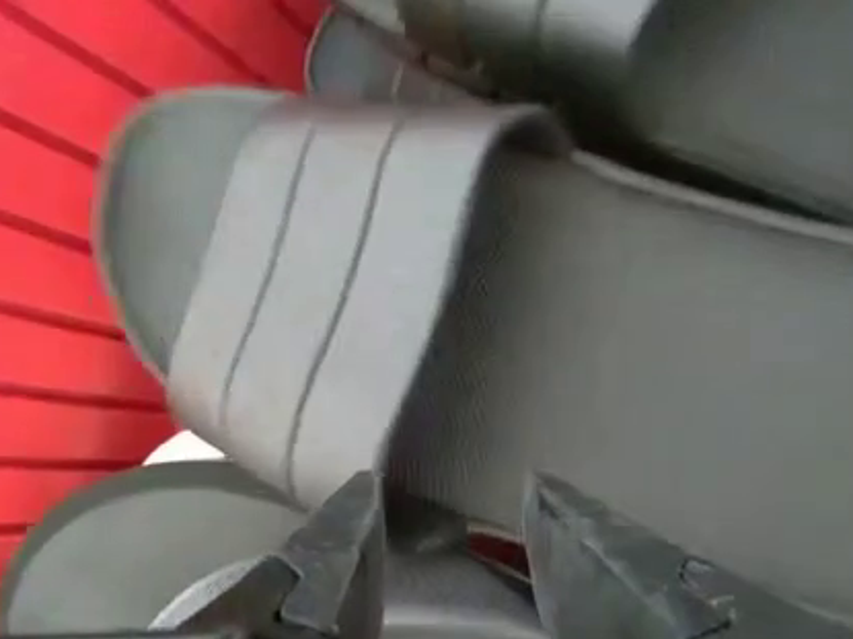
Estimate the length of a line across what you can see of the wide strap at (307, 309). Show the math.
Actual size ≈ 9.8 cm
Edge pixels: (224, 448), (427, 110)
Apparent size = sqrt((427 - 224)^2 + (448 - 110)^2) = 394 px
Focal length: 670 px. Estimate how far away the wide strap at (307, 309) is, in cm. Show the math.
Distance from the camera = focal length * actual size / apparent size = 670 * 9.8 / 394 = 16.7 cm
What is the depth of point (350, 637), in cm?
6.9
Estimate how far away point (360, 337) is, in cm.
15.3
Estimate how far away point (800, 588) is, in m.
0.150
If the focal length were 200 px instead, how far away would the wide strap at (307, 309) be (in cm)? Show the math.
Distance from the camera = focal length * actual size / apparent size = 200 * 9.8 / 394 = 5.0 cm
